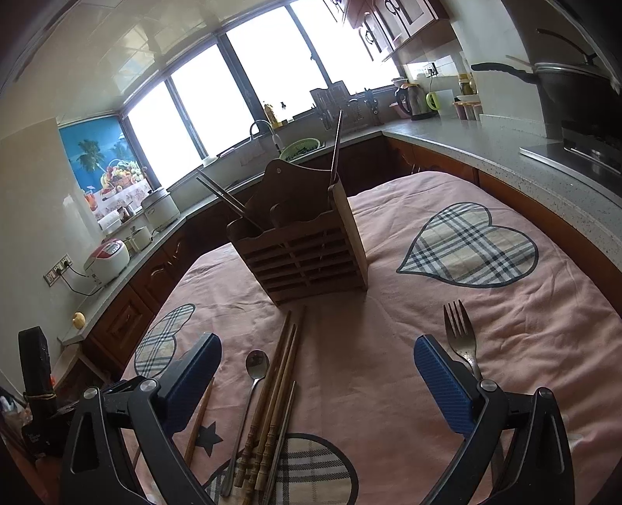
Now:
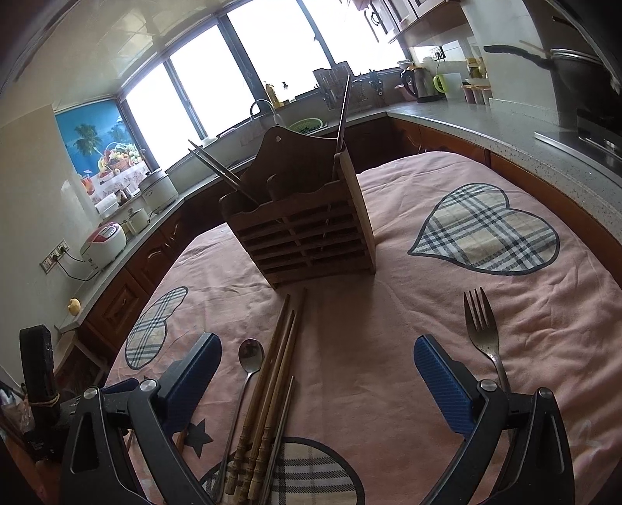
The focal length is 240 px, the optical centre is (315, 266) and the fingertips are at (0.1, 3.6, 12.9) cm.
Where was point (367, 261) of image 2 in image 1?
[360, 280]
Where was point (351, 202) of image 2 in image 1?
[343, 229]
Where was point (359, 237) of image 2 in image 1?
[351, 259]
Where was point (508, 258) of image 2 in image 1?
[487, 272]
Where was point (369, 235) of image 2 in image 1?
[361, 257]
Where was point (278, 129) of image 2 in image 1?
[279, 161]
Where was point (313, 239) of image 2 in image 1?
[311, 261]
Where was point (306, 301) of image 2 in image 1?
[305, 316]
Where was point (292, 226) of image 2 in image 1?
[293, 250]
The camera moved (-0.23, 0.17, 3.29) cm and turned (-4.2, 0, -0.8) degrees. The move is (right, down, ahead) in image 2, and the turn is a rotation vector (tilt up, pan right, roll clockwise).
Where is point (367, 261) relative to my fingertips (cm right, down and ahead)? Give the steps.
Match in image 1: (360, 280)
Lens distortion: small
With the camera's turn undone = (360, 280) rotated by (4.2, 0, 0.8) degrees = (360, 263)
Parallax in x = 360 - 367 = -7 px, too small to triangulate
Depth: about 24.8 cm
Right of the camera = (x - centre x) * depth / focal length = (367 - 315) * 24.8 / 240 = 5.4 cm
Down from the camera = (y - centre y) * depth / focal length = (261 - 266) * 24.8 / 240 = -0.5 cm
Offset = (right, down, depth) - fingertips = (5.4, -0.5, 24.8) - (0.1, 3.6, 12.9) = (5.3, -4.1, 11.9) cm
Between the fingers? no
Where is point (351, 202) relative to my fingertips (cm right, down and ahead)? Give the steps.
Match in image 1: (343, 229)
Lens distortion: small
With the camera's turn undone = (343, 229) rotated by (4.2, 0, 0.8) degrees = (344, 211)
Parallax in y = 211 - 202 = 9 px, too small to triangulate
Depth: about 20.8 cm
Right of the camera: about 3.2 cm
Down from the camera: about -5.7 cm
Offset = (right, down, depth) - fingertips = (3.2, -5.7, 20.8) - (0.1, 3.6, 12.9) = (3.1, -9.3, 7.9) cm
Between the fingers? no
